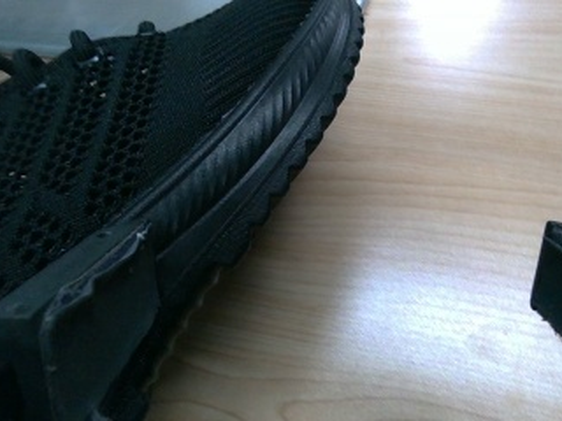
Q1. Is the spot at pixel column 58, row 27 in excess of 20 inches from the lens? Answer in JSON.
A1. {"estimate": false}

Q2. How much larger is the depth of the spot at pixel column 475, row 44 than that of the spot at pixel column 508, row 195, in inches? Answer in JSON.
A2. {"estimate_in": 2.5}

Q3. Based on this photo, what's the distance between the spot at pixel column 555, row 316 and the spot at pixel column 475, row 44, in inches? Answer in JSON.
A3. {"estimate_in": 9.0}

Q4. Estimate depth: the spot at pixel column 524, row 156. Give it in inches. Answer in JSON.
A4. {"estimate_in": 7.6}

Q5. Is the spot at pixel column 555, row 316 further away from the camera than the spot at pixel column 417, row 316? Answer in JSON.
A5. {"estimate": false}

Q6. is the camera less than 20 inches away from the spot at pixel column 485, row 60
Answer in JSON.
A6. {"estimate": true}

